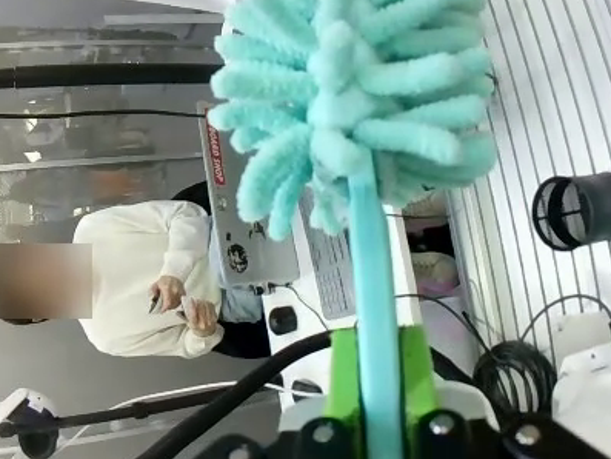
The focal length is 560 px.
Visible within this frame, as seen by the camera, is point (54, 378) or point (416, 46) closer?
point (416, 46)

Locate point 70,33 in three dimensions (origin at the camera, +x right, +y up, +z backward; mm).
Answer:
(-1234, 1017, -2626)

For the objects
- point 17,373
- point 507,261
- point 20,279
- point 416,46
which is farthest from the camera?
point 17,373

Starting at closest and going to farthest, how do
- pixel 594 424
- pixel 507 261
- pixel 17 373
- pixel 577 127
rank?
pixel 594 424
pixel 577 127
pixel 507 261
pixel 17 373

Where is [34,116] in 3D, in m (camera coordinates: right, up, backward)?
(-1.265, 0.519, -2.368)

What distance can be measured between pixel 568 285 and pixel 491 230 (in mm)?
148

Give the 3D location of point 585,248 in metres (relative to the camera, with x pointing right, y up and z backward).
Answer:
(0.318, -0.024, -0.582)

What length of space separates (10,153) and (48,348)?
924 millimetres

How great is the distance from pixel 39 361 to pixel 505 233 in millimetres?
2222

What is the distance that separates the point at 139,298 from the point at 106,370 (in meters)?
1.20

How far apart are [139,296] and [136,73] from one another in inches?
41.80

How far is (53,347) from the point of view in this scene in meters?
2.31

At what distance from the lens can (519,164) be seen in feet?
2.20

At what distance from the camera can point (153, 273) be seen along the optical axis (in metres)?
1.43

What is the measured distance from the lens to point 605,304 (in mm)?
556

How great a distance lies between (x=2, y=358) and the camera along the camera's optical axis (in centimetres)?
220.9

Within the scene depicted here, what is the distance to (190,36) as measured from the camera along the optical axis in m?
2.94

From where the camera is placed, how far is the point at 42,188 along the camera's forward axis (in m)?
2.42

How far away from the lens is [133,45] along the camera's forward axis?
9.146ft

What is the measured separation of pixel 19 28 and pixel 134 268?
190.8cm

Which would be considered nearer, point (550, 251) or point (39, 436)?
point (550, 251)

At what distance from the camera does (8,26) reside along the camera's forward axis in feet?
8.20
